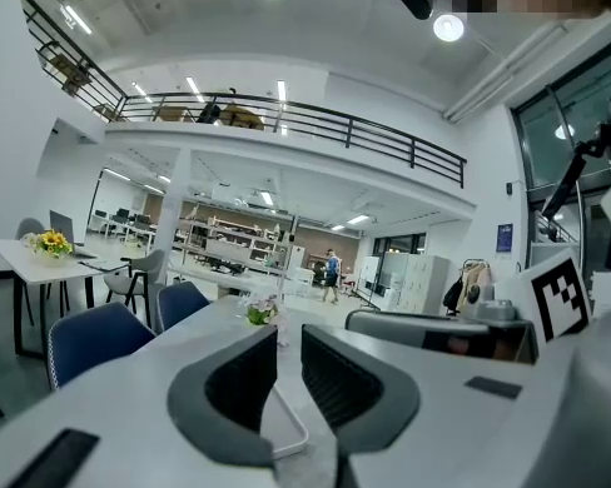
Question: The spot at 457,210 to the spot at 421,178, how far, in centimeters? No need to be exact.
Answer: 101 centimeters

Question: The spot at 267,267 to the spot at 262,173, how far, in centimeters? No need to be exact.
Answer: 208 centimeters

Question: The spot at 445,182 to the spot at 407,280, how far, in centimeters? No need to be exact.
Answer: 222 centimeters

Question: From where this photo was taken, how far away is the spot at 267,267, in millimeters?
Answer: 2864 millimeters

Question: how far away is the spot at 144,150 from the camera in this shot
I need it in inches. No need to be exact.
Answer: 114 inches

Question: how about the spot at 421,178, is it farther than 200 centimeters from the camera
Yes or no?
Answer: Yes

